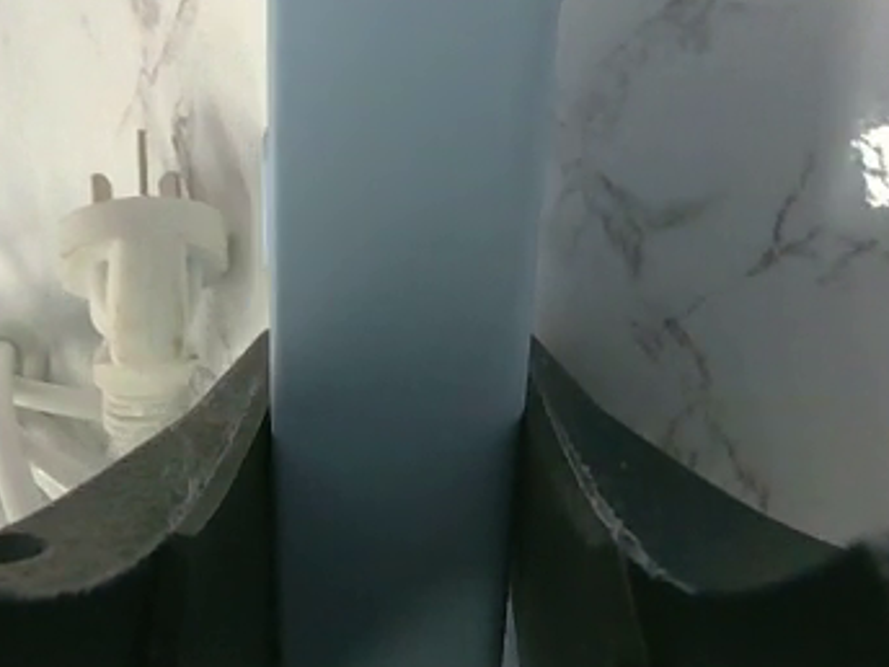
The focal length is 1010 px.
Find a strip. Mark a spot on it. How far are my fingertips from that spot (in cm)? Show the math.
Where the fingertips would meet: at (398, 353), depth ≈ 14.9 cm
Strip: at (412, 107), depth ≈ 9.3 cm
Forward = object depth - fingertip depth = 9.3 - 14.9 = -5.6 cm
Right of the fingertips ≈ 0.2 cm
Down from the fingertips ≈ -3.0 cm
Total distance = sqrt(forward^2 + right^2 + down^2) = sqrt((-5.6)^2 + 0.2^2 + (-3.0)^2) = 6.4 cm
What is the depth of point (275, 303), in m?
0.10
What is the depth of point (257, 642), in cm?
10.8
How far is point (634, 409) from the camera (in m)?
0.14
